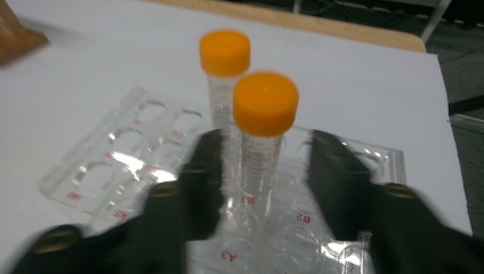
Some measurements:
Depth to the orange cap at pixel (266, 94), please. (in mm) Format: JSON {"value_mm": 76}
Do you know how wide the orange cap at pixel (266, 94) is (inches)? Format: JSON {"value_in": 0.8}
